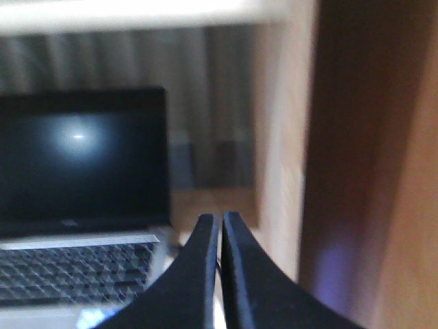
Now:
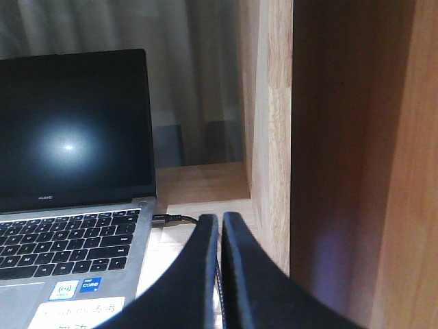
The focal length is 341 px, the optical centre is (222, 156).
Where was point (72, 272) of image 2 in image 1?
[98, 304]
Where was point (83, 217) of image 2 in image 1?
[106, 247]
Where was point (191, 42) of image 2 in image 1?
[206, 68]
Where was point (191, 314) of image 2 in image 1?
on the gripper
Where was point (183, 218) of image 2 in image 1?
hidden
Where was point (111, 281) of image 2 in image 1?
hidden
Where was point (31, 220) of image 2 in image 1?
[59, 247]
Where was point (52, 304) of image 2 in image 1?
out of view
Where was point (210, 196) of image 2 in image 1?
hidden
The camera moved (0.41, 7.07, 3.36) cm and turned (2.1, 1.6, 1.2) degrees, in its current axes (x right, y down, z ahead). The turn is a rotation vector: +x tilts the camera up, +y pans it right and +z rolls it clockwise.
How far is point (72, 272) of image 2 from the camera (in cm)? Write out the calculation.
Same point in image 1: (98, 304)
Lens distortion: small
Without the rotation = (98, 304) rotated by (-2.1, -1.6, -1.2) degrees = (88, 324)
Shift in y = 324 - 272 = 52 px
Pixels from centre = 324 - 156 = 168 px
Depth = (focal length * move down - pixels from centre * move ahead) / shift = (341 * 7.07 - 168 * 3.36) / 52 = (2410.87 - 564.48) / 52 = 1846.39 / 52 = 35.5 cm
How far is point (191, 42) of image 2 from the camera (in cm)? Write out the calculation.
Same point in image 1: (206, 68)
Lens distortion: small
Without the rotation = (206, 68) rotated by (-2.1, -1.6, -1.2) degrees = (195, 82)
Shift in y = 82 - 42 = 40 px
Pixels from centre = 82 - 156 = -74 px
Depth = (focal length * move down - pixels from centre * move ahead) / shift = (341 * 7.07 - (-74) * 3.36) / 40 = (2410.87 - (-248.64)) / 40 = 2659.51 / 40 = 66.5 cm
